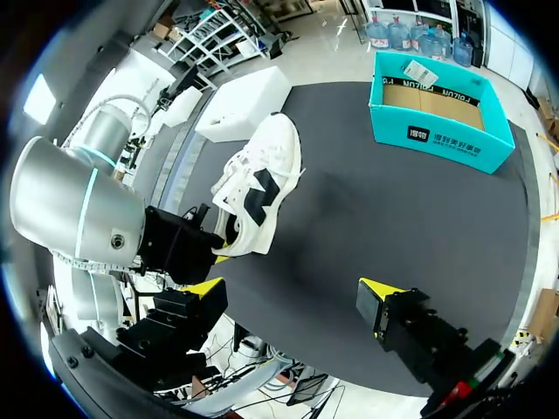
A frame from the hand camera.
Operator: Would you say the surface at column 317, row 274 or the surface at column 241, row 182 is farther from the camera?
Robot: The surface at column 317, row 274
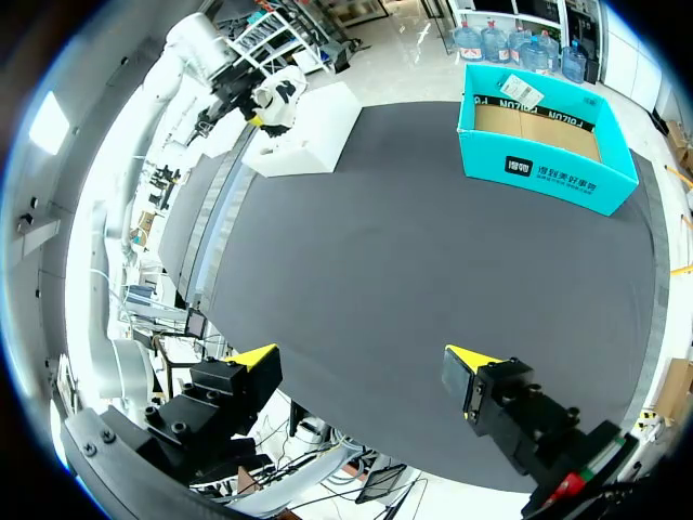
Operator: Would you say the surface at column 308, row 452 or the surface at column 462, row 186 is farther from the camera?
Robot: The surface at column 308, row 452
